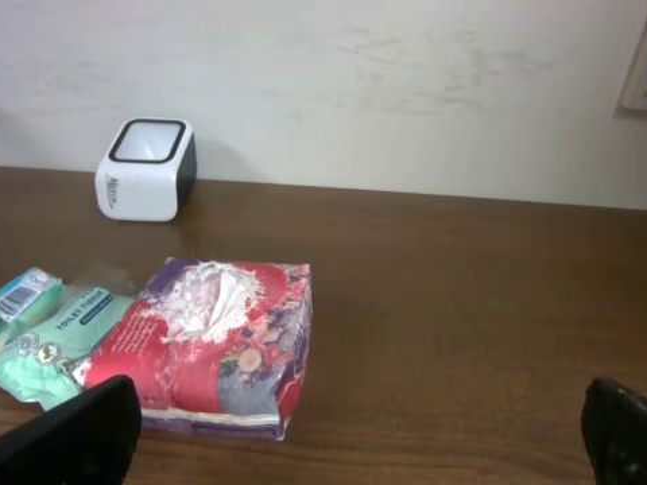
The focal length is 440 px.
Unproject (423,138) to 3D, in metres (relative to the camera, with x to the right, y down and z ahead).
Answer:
(0.137, -0.142, 0.583)

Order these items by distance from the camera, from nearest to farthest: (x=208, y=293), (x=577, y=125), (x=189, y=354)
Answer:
(x=189, y=354) → (x=208, y=293) → (x=577, y=125)

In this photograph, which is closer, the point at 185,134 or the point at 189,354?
the point at 189,354

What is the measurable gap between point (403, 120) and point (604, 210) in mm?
323

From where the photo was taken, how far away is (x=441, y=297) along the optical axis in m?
0.41

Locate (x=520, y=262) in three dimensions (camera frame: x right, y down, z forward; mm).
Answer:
(221, 22, 473)

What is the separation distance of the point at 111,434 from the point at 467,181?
1.926 feet

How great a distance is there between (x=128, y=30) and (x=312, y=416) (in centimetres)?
51.7

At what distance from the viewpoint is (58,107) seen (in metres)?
0.61

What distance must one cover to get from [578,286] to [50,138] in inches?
27.70

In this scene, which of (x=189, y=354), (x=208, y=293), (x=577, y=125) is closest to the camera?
(x=189, y=354)

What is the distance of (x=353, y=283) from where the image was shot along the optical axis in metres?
0.43

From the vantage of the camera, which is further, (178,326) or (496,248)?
(496,248)

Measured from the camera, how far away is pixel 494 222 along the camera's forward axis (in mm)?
556

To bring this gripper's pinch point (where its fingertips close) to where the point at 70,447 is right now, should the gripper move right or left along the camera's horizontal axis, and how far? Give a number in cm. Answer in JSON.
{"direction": "left", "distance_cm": 5.0}

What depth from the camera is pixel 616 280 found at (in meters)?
0.45

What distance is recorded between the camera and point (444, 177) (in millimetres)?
608

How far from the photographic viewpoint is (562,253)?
1.611ft

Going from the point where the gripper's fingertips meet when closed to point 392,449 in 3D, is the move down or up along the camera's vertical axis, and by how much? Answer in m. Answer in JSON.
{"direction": "down", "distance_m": 0.096}

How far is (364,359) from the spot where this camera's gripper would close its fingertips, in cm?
25.3

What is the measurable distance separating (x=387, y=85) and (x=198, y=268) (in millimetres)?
357

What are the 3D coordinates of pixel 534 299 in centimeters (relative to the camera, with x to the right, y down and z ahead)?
(20.7, 5.6, 41.3)

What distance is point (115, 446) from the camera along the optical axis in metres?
0.09

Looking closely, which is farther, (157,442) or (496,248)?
(496,248)

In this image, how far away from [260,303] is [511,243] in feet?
1.13

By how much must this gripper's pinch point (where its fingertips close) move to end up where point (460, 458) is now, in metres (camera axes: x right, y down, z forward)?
(0.079, 0.100, 0.172)

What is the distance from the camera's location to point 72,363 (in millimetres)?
274
